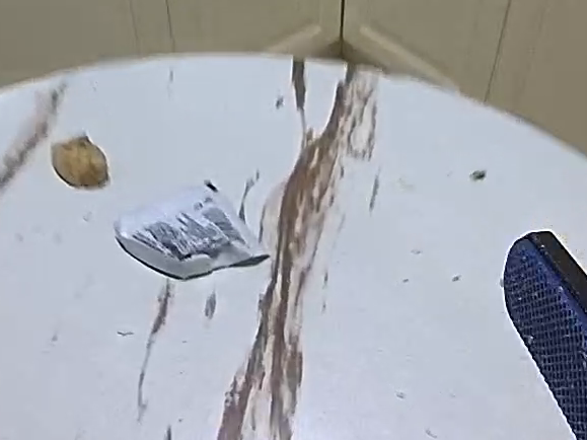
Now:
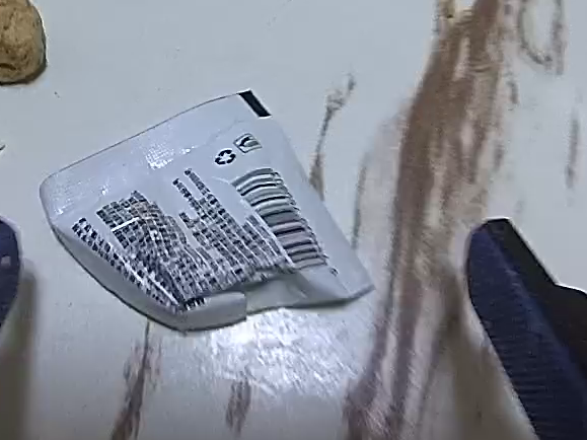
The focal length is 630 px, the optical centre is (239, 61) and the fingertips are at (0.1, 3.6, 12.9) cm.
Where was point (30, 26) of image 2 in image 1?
[101, 158]
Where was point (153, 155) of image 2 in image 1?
[164, 207]
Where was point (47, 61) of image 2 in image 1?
[109, 175]
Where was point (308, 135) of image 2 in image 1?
[237, 198]
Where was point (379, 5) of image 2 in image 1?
[271, 136]
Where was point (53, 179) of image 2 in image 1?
[119, 219]
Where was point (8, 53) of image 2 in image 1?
[93, 169]
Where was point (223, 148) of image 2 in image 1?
[197, 203]
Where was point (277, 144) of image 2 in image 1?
[222, 200]
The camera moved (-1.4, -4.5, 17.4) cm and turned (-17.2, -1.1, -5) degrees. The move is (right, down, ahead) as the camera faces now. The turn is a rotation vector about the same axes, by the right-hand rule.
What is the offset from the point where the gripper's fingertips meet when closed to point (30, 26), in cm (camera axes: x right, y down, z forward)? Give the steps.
In image 1: (101, 158)
Lens distortion: small
Corrected for the turn = (101, 158) rotated by (17.2, 1.1, 5) degrees = (114, -44)
Parallax in x = 114 - 30 = 84 px
Pixels from centre = 114 - 239 = -125 px
Depth = (focal length · move right - pixels from centre · move ahead) / parallax = (630 · (-1.4) - (-125) · 17.4) / 84 = (-882 - (-2175)) / 84 = 1293 / 84 = 15.4 cm
Right of the camera ≈ -5.3 cm
Down from the camera ≈ -0.9 cm
From the fingertips = (right, down, depth) - fingertips = (-5.3, -0.9, 15.4) - (0.1, 3.6, 12.9) = (-5.4, -4.5, 2.5) cm
Would closing now pinch that exact spot? no
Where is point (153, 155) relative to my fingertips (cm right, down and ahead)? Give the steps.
In image 1: (164, 207)
Lens distortion: small
Corrected for the turn = (164, 207) rotated by (17.2, 1.1, 5) degrees = (174, 9)
Parallax in y = 9 - 155 = -146 px
Pixels from centre = 9 - 61 = -52 px
Depth = (focal length · move down - pixels from centre · move ahead) / parallax = (630 · (-4.5) - (-52) · 17.4) / (-146) = (-2835 - (-904.8)) / (-146) = -1930.2 / (-146) = 13.2 cm
Right of the camera = (x - centre x) · depth / focal length = (153 - 239) · 13.2 / 630 = -1.8 cm
Down from the camera = (y - centre y) · depth / focal length = (155 - 61) · 13.2 / 630 = 2.0 cm
From the fingertips = (right, down, depth) - fingertips = (-1.8, 2.0, 13.2) - (0.1, 3.6, 12.9) = (-1.9, -1.6, 0.3) cm
Would closing now pinch that exact spot? maybe
